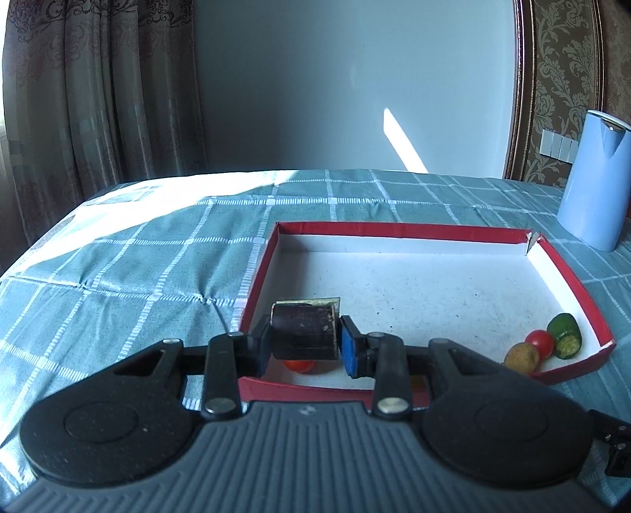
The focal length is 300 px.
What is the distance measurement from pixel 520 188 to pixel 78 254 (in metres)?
0.840

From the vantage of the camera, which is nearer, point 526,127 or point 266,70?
point 526,127

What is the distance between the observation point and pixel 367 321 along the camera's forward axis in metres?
0.229

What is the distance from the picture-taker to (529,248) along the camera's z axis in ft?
0.947

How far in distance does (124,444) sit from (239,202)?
40.7cm

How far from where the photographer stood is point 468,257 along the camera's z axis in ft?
0.971

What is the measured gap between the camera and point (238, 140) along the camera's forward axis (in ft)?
3.708

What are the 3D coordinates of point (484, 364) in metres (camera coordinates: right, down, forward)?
(0.053, 0.034, 0.072)

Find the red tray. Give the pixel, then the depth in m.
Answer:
(394, 230), 0.299 m

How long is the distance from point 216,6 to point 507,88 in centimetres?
113.6

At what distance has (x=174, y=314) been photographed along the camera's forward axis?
9.27 inches

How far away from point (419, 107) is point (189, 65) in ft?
3.011

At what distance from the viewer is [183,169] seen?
1.102 m

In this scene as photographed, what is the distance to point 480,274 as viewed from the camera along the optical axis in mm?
272

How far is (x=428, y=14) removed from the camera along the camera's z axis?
0.691 metres

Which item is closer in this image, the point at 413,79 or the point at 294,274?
the point at 294,274

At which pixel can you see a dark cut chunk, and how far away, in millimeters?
[306,332], 134 millimeters

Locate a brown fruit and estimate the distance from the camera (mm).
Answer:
(521, 357), 157 mm

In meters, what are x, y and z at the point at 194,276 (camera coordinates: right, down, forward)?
(-0.111, 0.027, 0.277)

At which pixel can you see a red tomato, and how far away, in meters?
(539,343), 0.167 meters

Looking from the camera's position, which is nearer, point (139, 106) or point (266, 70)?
point (139, 106)
